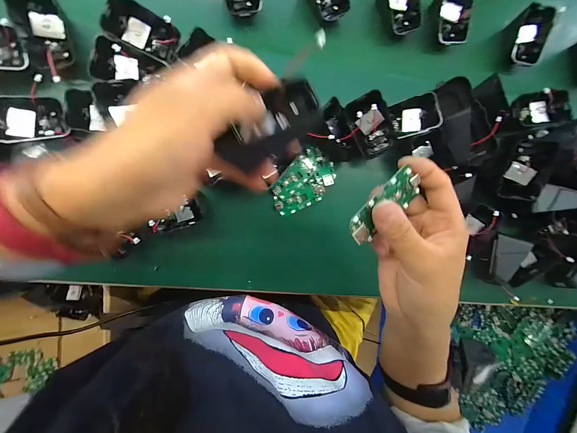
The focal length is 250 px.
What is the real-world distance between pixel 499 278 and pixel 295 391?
299mm

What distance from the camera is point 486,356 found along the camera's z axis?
26.1 cm

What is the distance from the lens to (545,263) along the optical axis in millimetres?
333

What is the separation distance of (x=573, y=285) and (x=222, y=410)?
480 mm

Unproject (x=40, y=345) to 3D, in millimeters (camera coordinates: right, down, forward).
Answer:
(-554, 287, 557)

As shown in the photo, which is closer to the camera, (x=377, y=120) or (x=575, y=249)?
(x=377, y=120)

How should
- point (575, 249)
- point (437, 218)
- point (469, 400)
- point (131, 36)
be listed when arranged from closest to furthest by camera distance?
point (437, 218) < point (131, 36) < point (575, 249) < point (469, 400)

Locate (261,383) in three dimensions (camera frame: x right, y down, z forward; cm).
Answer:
(-2.1, 12.5, 18.7)

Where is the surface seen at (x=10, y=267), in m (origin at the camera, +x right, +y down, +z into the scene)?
(-0.151, 0.028, 0.135)

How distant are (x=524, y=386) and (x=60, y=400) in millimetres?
960

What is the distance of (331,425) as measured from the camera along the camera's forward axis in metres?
0.186

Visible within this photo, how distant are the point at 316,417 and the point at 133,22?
0.413m

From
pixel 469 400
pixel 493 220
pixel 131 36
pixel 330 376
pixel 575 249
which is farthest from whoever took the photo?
pixel 469 400

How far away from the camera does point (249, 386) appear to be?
7.08 inches

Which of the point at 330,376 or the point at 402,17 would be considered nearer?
the point at 330,376

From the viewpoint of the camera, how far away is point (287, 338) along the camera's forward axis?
0.274 m

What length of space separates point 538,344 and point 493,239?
56.6 cm

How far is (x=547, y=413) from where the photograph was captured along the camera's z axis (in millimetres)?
650

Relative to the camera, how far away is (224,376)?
0.585 feet

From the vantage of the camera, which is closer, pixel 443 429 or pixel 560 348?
pixel 443 429

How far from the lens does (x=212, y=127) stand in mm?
132

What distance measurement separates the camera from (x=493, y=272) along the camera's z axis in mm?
324

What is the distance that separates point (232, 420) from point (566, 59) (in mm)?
634
